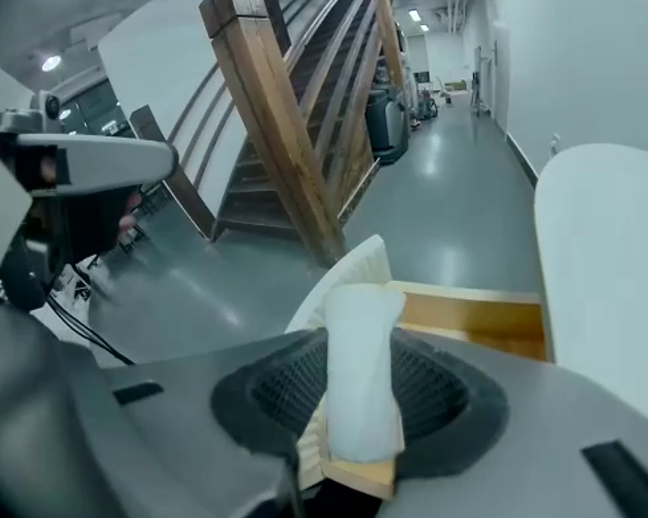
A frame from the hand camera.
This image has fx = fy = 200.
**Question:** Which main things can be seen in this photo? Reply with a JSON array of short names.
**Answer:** ["gripper", "pale cylindrical object", "open drawer", "white furniture top", "wooden staircase", "grey floor", "white wall", "ceiling lights", "black cables"]

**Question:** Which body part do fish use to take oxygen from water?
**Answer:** Most fish use their gills to take oxygen from water.

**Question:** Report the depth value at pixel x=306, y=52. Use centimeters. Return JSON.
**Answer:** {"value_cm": 73.8}

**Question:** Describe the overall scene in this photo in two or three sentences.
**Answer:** A gripper holds a pale, roughly cylindrical object in front of an open wooden drawer attached to white furniture. Behind it, an indoor space with a shiny grey floor stretches into a long corridor with white walls. A staircase with thick wooden posts and railings stands to the left of the corridor.

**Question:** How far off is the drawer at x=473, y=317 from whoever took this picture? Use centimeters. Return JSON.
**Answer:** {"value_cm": 21.3}

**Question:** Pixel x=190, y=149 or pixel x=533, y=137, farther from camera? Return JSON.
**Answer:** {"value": "pixel x=190, y=149"}

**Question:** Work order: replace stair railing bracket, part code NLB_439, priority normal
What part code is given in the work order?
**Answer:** NLB_439

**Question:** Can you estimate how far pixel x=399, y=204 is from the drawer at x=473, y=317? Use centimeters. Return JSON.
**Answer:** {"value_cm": 123.3}

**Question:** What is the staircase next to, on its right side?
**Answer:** A long corridor

